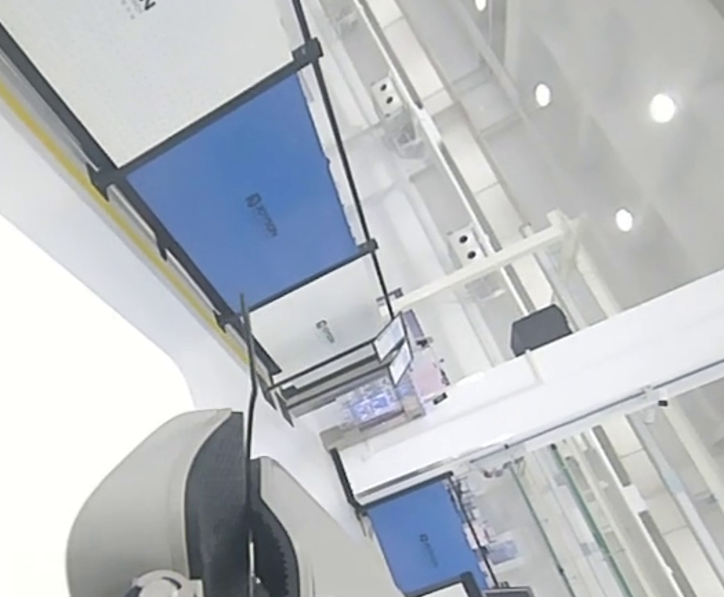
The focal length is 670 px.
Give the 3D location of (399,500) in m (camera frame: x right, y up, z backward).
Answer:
(0.306, -1.524, -4.601)

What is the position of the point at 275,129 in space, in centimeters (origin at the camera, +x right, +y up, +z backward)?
(-37.9, 67.7, -281.7)

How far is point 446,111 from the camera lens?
6671 mm

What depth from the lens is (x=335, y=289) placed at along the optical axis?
364.8cm

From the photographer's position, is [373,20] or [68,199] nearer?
[68,199]

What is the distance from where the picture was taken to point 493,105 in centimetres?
660.1

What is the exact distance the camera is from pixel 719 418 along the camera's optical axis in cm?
528.2

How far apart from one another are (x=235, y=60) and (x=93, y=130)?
603mm

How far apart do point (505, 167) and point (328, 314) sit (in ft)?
10.479

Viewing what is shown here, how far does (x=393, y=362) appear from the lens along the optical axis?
4.056 m

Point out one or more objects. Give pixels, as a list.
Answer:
- zip tie (250, 405)

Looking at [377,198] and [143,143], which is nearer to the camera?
[143,143]

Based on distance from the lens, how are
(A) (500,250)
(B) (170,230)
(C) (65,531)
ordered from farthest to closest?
1. (A) (500,250)
2. (B) (170,230)
3. (C) (65,531)

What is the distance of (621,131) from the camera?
5.428 metres

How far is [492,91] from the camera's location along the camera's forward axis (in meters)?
6.650

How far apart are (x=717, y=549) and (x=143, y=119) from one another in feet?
16.344

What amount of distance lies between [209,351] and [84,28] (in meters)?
1.466

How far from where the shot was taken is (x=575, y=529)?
18.950 feet
